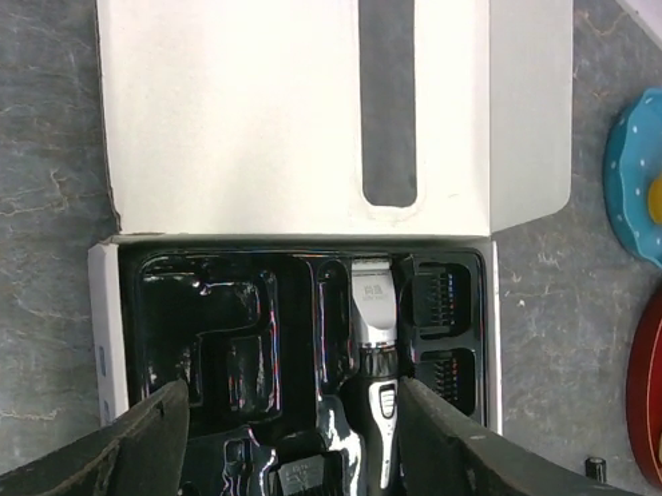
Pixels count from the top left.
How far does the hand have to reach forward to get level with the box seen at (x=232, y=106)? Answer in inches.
6.8

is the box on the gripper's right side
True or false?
False.

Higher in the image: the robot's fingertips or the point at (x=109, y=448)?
The robot's fingertips.

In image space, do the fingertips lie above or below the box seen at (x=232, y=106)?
Below.

